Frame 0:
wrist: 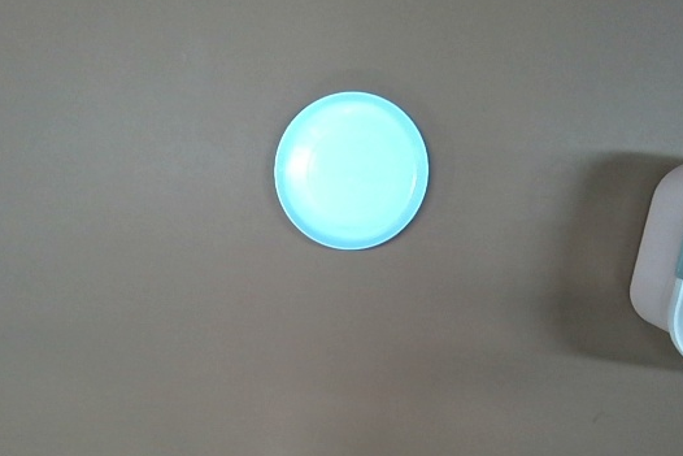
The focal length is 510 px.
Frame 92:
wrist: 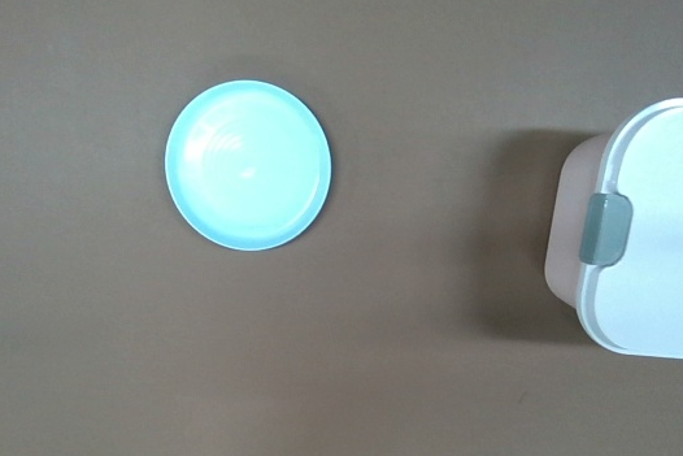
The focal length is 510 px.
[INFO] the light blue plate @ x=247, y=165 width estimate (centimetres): 18.7
